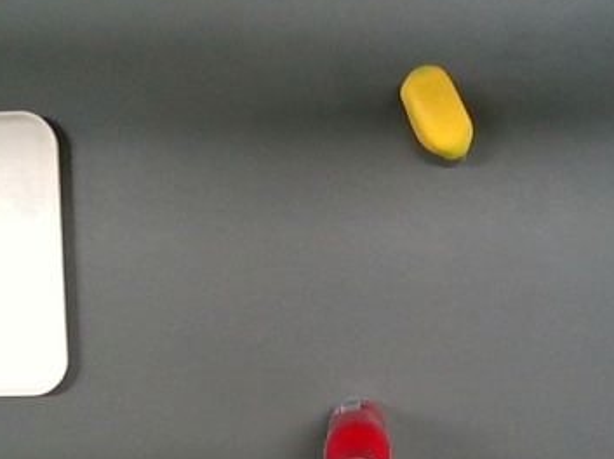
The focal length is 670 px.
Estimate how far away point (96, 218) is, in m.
0.631
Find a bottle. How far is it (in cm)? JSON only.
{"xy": [357, 452], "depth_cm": 48.5}
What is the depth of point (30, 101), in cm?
62.7
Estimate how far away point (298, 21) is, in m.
0.615
